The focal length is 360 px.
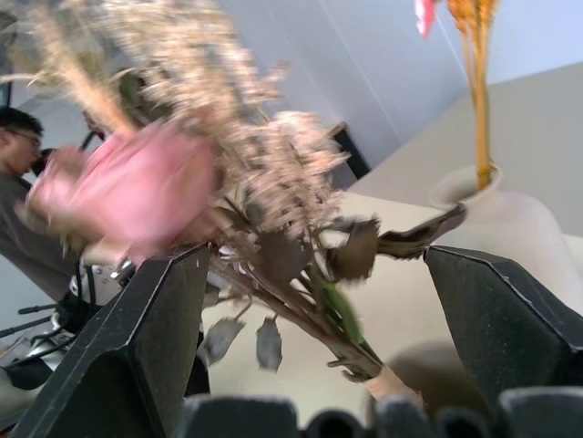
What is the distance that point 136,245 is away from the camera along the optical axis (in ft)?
0.378

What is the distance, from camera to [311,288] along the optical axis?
0.181 m

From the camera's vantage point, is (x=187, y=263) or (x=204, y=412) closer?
(x=204, y=412)

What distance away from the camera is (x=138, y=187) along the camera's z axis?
0.360 feet

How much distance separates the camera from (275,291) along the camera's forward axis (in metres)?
0.155

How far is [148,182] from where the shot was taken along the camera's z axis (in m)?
0.110

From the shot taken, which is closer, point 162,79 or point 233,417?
point 233,417

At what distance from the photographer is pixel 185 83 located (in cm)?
11.6

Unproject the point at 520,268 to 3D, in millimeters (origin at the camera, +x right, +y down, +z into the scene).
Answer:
(50, 11, 76)

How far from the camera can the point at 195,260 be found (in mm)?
93

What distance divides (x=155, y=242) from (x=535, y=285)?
0.102 metres

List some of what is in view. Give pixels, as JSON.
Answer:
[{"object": "person", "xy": [18, 138]}]

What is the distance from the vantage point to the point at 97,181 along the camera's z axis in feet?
0.364

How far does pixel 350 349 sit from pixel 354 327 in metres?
0.015

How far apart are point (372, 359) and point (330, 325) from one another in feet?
0.131

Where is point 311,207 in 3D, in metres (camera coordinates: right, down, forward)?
(0.010, -0.004, 0.143)

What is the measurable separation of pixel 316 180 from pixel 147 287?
84 mm

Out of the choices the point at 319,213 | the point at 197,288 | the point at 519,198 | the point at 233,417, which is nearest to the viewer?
the point at 233,417
